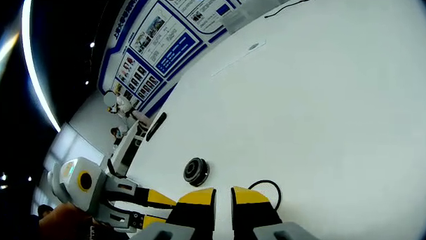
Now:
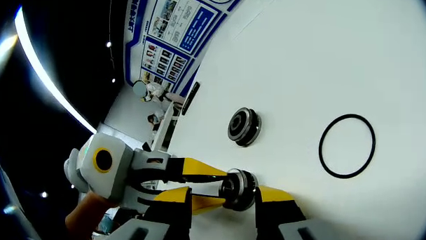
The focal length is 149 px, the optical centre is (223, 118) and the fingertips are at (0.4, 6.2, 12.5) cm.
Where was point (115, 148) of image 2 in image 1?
[94, 172]
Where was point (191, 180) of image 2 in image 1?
[153, 205]
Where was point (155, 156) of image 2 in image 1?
[125, 183]
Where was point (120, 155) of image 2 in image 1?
[97, 178]
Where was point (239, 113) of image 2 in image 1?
[193, 161]
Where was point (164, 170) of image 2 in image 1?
[132, 195]
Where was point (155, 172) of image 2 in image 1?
[124, 196]
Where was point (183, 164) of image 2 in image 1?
[148, 193]
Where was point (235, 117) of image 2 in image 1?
[190, 164]
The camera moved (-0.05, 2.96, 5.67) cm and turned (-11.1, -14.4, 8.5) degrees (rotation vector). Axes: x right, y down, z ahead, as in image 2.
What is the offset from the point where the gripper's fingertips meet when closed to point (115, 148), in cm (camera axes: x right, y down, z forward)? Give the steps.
In image 1: (94, 172)
Lens distortion: too large to triangulate
Estimated depth ≈ 13.2 cm
Right of the camera ≈ -12.1 cm
Down from the camera ≈ 3.3 cm
Offset = (right, down, depth) - fingertips = (-12.1, 3.3, 13.2) - (0.4, 6.2, 12.5) = (-12.5, -2.9, 0.7) cm
Between the fingers? no
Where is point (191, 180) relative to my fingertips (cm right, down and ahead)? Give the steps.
In image 1: (153, 205)
Lens distortion: too large to triangulate
Estimated depth ≈ 14.5 cm
Right of the camera ≈ -3.4 cm
Down from the camera ≈ 6.4 cm
Offset = (right, down, depth) - fingertips = (-3.4, 6.4, 14.5) - (0.4, 6.2, 12.5) = (-3.8, 0.2, 2.0) cm
Between the fingers? no
